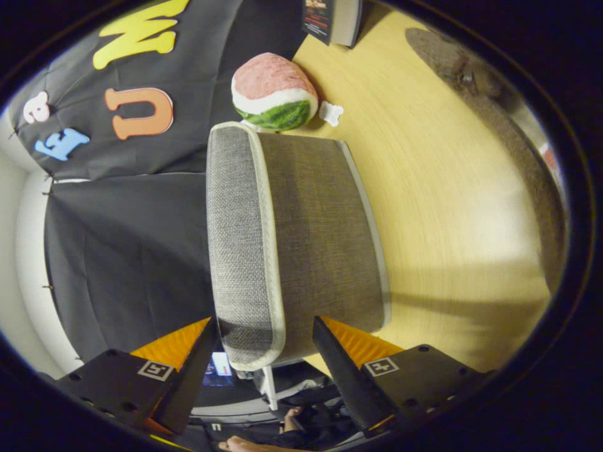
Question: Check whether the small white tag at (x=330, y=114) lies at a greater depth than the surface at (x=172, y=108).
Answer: no

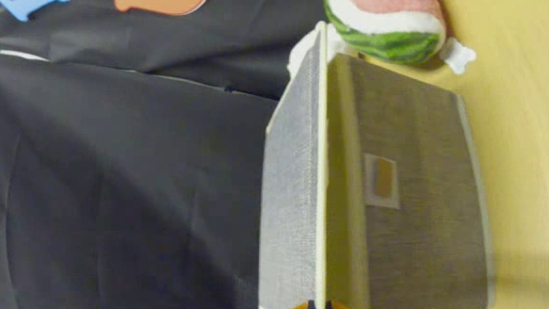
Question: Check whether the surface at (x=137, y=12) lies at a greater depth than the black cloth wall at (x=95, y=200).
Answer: no

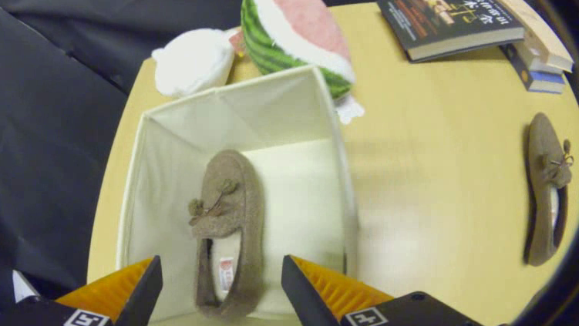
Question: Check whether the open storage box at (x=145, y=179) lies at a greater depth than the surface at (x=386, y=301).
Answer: yes

